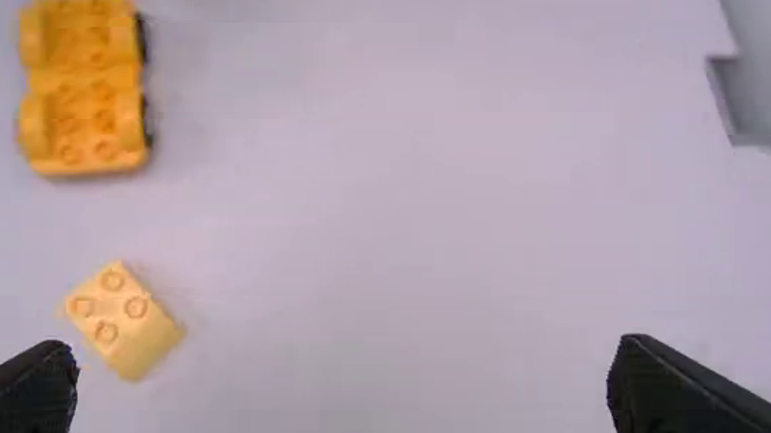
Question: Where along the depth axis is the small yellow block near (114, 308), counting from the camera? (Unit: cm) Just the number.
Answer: 25.1

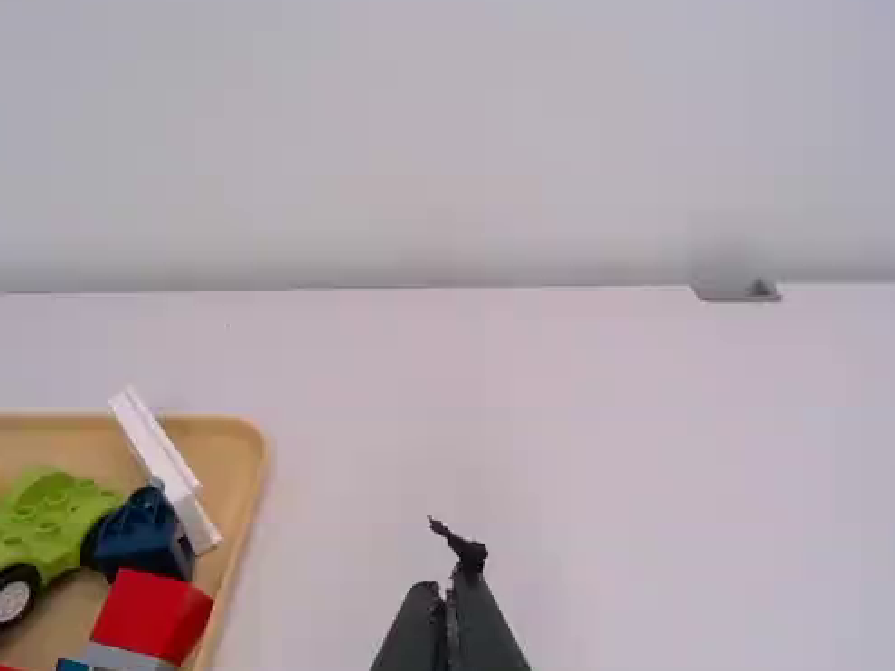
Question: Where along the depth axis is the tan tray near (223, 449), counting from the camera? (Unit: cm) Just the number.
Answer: 39.8

